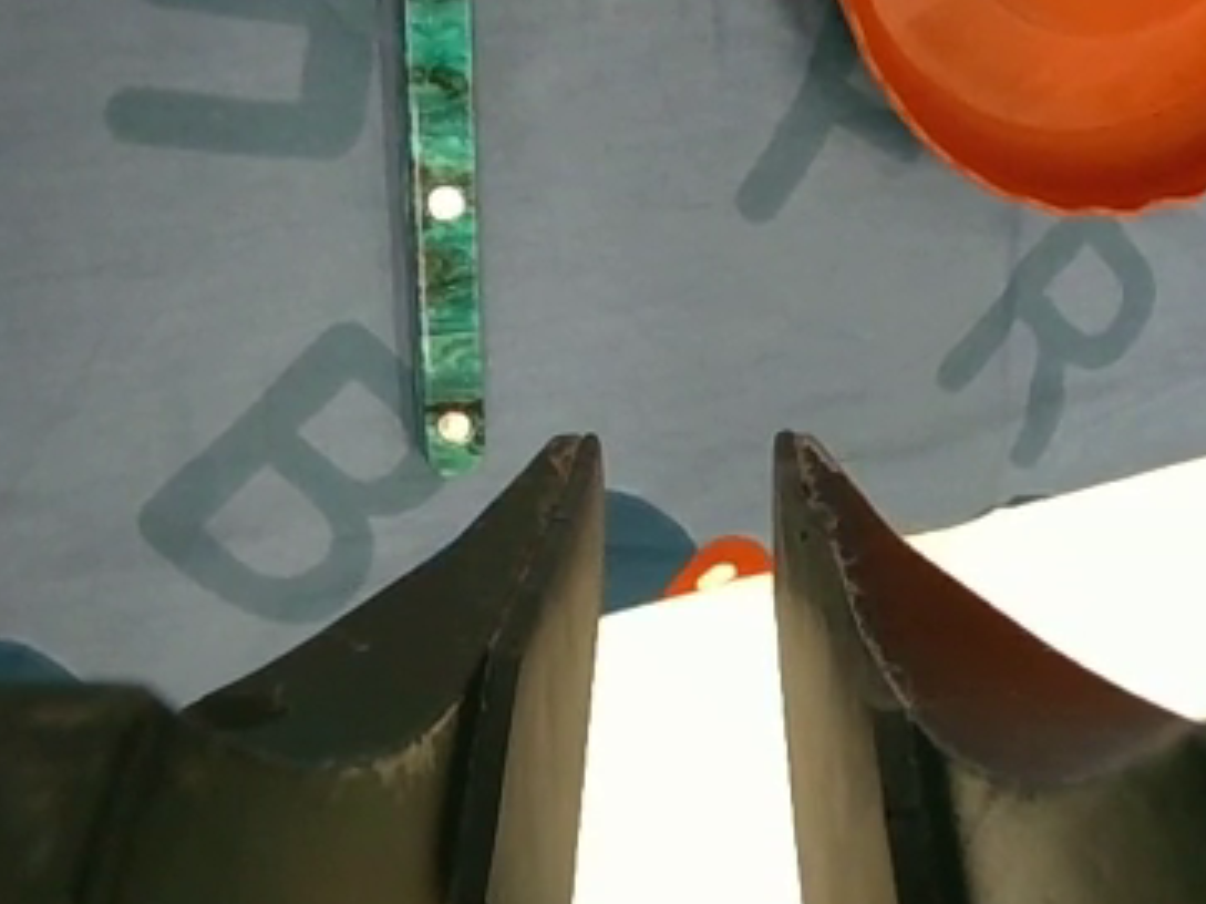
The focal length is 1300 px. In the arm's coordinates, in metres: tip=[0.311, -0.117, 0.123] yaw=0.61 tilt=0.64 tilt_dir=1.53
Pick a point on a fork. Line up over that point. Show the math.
Fork: pixel (433, 64)
Where the gripper would land: (459, 220)
Offset right in the picture ≈ -0.003 m
Offset up in the picture ≈ 0.029 m
Picture right, in the arm's axes = (cos(yaw), sin(yaw)) = (cos(0.61), sin(0.61)) = (0.820, 0.573)
Picture up, in the arm's axes = (-sin(yaw), cos(yaw)) = (-0.573, 0.820)
Move = offset right × picture right + offset up × picture up = -0.003 × (0.820, 0.573) + 0.029 × (-0.573, 0.820) = (-0.019, 0.022) m
New position = tip + move = (0.311, -0.117) + (-0.019, 0.022) = (0.292, -0.095) m
Length of the move = √((-0.019)² + 0.022²) = 0.029 m
Lined up already (within 0.02 m)? 0.029 ≥ 0.02, so no
